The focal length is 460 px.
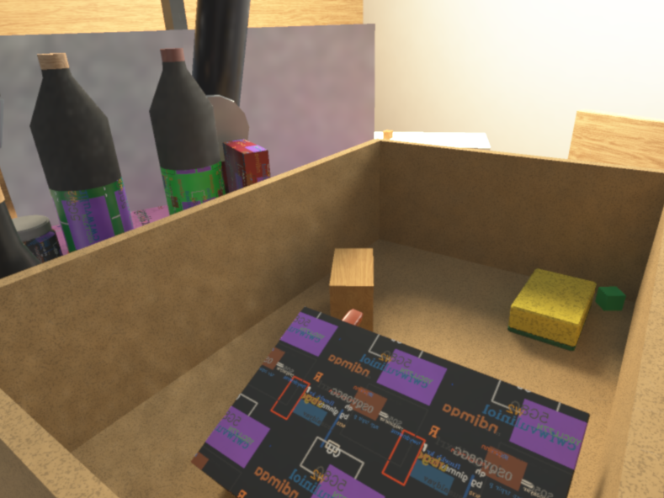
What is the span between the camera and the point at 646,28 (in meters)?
2.211

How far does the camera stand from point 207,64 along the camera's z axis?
719 mm

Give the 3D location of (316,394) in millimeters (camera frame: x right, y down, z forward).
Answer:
(-11, 106, 333)

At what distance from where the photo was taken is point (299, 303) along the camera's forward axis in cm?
60.4

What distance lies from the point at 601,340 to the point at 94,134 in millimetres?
642

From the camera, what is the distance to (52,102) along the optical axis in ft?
1.769

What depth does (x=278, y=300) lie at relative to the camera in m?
0.589

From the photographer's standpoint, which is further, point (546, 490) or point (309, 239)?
point (309, 239)

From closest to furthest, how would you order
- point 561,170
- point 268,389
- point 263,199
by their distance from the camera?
point 268,389
point 263,199
point 561,170

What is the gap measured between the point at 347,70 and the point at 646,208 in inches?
28.42

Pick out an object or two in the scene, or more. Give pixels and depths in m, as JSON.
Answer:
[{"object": "sponge", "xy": [552, 309], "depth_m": 0.510}, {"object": "block", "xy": [353, 284], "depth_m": 0.499}, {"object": "box", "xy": [386, 426], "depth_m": 0.304}, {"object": "bottle", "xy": [77, 158], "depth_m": 0.558}]

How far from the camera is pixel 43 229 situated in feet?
1.949

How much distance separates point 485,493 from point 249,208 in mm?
356

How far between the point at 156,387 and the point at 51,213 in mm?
598

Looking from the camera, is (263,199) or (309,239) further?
(309,239)

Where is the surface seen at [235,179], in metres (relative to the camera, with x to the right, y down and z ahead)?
(-0.150, -0.108, 0.713)

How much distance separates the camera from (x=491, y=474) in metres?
0.268

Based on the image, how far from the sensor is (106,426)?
1.384 feet
